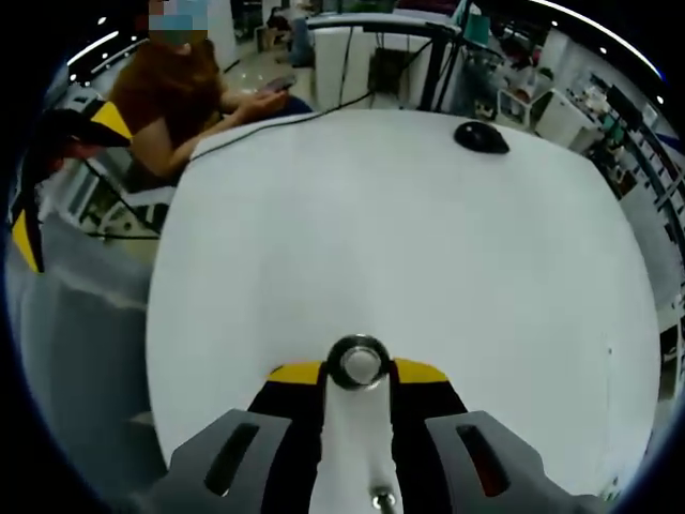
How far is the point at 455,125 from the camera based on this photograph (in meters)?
0.319

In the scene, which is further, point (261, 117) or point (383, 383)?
point (261, 117)

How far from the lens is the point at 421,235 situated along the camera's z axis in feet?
0.700

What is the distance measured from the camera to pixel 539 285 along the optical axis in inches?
7.54

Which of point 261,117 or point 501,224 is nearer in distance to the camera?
point 501,224

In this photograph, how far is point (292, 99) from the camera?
48.5 centimetres

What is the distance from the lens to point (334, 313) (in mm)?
179

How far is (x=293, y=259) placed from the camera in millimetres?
199

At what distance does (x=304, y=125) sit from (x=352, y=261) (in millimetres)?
237

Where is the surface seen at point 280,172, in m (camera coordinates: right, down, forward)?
(-0.082, -0.106, 0.248)

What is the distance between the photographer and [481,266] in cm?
20.0

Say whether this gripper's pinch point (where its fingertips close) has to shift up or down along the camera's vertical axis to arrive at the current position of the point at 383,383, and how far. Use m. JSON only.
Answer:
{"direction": "down", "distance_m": 0.031}

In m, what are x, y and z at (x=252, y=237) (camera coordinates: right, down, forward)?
(-0.096, -0.025, 0.208)

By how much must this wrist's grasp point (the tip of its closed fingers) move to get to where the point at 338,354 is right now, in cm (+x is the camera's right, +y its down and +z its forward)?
(-1.1, -0.7, 0.2)

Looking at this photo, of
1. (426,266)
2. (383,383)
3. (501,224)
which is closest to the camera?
(383,383)

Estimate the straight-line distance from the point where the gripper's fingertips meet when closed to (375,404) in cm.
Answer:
5.2

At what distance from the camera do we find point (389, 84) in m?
1.536

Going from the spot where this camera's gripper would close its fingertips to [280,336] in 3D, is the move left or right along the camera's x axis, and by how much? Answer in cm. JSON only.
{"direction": "left", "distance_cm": 5.9}

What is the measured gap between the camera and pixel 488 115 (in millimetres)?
1324

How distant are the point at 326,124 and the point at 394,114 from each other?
120mm

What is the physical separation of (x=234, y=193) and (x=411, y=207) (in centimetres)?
20.1

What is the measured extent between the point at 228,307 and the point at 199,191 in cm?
17.1

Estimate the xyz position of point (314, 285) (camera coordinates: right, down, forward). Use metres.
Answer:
(-0.030, 0.019, 0.189)

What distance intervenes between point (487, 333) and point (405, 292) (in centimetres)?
8.8

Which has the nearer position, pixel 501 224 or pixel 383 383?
pixel 383 383

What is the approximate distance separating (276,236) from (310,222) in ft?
0.118

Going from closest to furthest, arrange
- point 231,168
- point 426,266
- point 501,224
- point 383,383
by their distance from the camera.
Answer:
point 383,383, point 426,266, point 501,224, point 231,168
